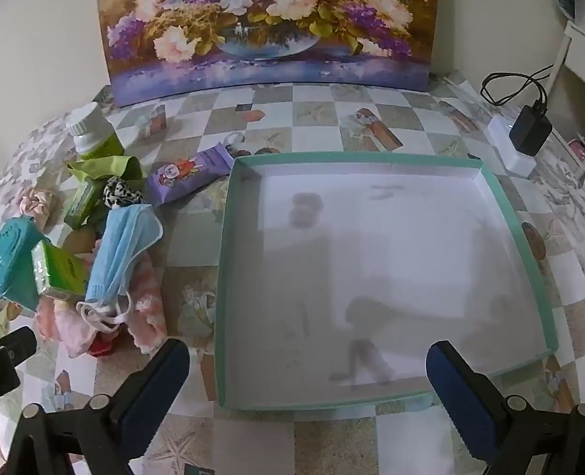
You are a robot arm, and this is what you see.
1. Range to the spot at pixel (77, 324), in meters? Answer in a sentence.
The spot at pixel (77, 324) has a depth from the camera of 0.172 meters.
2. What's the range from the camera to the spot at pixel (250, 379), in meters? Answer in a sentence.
From the lens, the spot at pixel (250, 379) is about 0.194 meters away.
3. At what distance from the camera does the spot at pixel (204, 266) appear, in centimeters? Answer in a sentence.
From the lens, the spot at pixel (204, 266) is about 25.2 centimeters away.
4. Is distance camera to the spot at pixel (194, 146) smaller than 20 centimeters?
no
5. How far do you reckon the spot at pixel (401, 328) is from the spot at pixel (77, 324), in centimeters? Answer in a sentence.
In the real scene, the spot at pixel (401, 328) and the spot at pixel (77, 324) are separated by 26.2 centimeters, point to point.
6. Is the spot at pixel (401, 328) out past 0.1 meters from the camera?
yes
